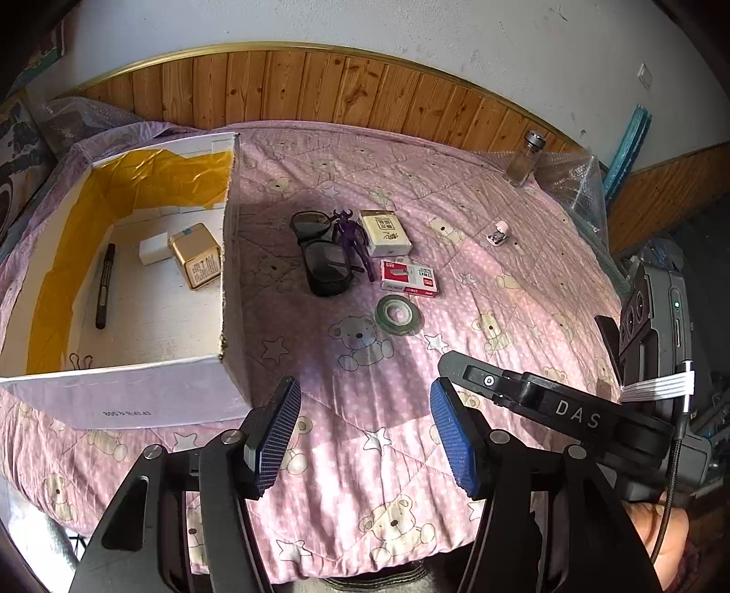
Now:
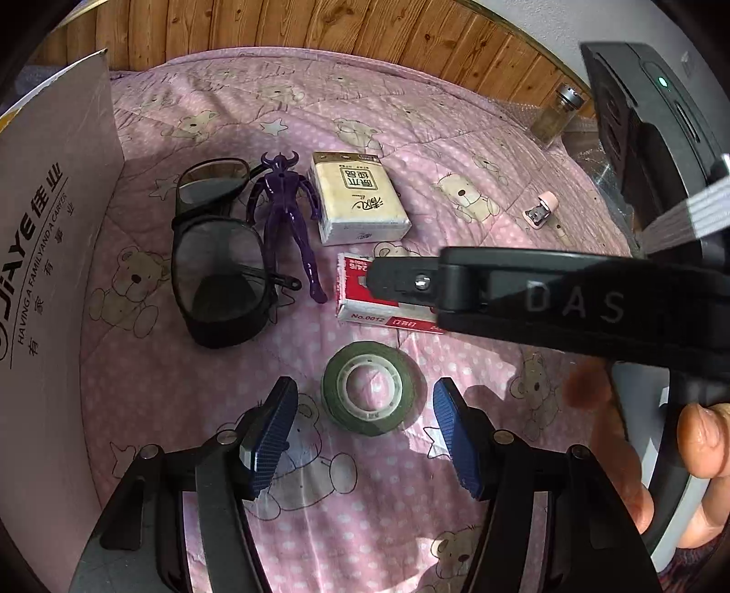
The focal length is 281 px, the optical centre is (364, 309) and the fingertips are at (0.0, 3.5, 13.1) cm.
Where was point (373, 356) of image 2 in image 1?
[398, 300]
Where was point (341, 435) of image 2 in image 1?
[385, 333]
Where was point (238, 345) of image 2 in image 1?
[336, 295]
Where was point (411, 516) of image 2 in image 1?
[422, 377]
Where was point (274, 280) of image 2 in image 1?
[351, 268]
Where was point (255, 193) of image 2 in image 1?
[335, 231]
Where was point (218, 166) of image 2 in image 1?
[307, 215]
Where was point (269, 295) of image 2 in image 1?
[350, 274]
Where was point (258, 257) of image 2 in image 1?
[343, 259]
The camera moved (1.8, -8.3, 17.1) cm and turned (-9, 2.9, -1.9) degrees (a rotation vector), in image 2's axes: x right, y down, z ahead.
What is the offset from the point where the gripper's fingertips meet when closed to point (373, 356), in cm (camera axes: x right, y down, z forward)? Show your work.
Match in image 1: (398, 300)
Lens distortion: small
With the camera's turn undone = (398, 300) rotated by (9, -2.9, 1.9) degrees = (385, 256)
Disparity in y = 256 − 356 = -100 px
Pixels from centre = 256 − 309 = -53 px
Depth = (focal length × move down − pixels from centre × move ahead) ÷ disparity = (281 × (-8.3) − (-53) × 17.1) ÷ (-100) = (-2332.3 − (-906.3)) ÷ (-100) = -1426 ÷ (-100) = 14.3 cm
Right of the camera = (x − centre x) × depth ÷ focal length = (373 − 364) × 14.3 ÷ 281 = 0.5 cm
Down from the camera = (y − centre y) × depth ÷ focal length = (356 − 309) × 14.3 ÷ 281 = 2.4 cm
Offset = (right, down, depth) − fingertips = (0.5, 2.4, 14.3) − (0.0, 3.5, 13.1) = (0.5, -1.1, 1.2) cm
Between the fingers? maybe
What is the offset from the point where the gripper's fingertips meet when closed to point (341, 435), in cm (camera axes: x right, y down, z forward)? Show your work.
Match in image 1: (385, 333)
Lens distortion: small
With the camera's turn undone = (385, 333) rotated by (9, -2.9, 1.9) degrees = (371, 289)
Disparity in y = 289 − 435 = -146 px
Pixels from centre = 289 − 309 = -20 px
Depth = (focal length × move down − pixels from centre × move ahead) ÷ disparity = (281 × (-8.3) − (-20) × 17.1) ÷ (-146) = (-2332.3 − (-342)) ÷ (-146) = -1990.3 ÷ (-146) = 13.6 cm
Right of the camera ≈ -1.2 cm
Down from the camera ≈ 6.6 cm
Offset = (right, down, depth) − fingertips = (-1.2, 6.6, 13.6) − (0.0, 3.5, 13.1) = (-1.2, 3.1, 0.5) cm
Between the fingers? no
